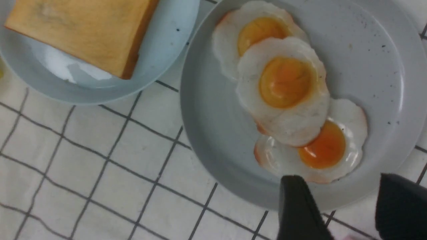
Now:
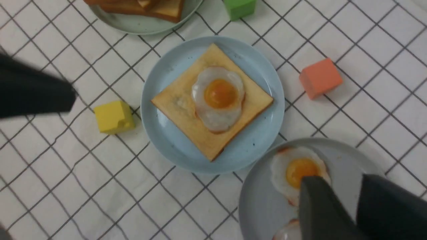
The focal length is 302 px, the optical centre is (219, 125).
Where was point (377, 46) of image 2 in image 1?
out of view
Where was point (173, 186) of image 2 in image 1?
[82, 135]
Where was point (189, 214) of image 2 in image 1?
[119, 164]
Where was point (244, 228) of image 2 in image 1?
[196, 153]
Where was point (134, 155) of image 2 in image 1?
[17, 113]
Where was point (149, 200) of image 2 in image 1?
[58, 166]
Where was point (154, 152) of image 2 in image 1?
[39, 98]
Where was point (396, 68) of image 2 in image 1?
out of view
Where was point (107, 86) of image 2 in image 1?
out of view
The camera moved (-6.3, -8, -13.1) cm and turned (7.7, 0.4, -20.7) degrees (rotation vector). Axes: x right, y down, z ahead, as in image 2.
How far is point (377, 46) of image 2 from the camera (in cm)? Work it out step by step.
Match in image 1: out of view, so can't triangulate
Depth by eye: about 40.0 cm
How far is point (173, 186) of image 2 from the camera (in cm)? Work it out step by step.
Match in image 1: (82, 135)
Lens distortion: small
With the camera's turn undone = (82, 135) rotated by (-7.7, -0.4, 20.7) degrees = (77, 125)
Disparity in x = 77 - 173 = -96 px
Pixels from centre = 77 - 219 = -142 px
Depth = (focal length * move right - pixels from centre * move ahead) / disparity = (302 * (-6.3) - (-142) * (-13.1)) / (-96) = (-1902.6 - 1860.2) / (-96) = -3762.8 / (-96) = 39.2 cm
